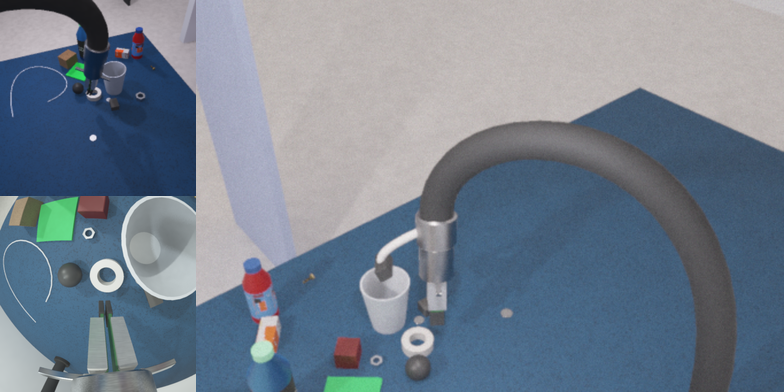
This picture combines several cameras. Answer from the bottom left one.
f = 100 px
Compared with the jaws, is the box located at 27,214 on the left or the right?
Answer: Left.
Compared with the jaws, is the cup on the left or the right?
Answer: Right.
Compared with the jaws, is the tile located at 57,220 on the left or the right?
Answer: Left.
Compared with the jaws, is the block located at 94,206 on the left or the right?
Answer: Left.
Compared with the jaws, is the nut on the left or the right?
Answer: Left.
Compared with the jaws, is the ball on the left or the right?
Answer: Left.
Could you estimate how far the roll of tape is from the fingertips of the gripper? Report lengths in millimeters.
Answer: 47 mm.
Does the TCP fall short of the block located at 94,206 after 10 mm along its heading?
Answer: Yep.
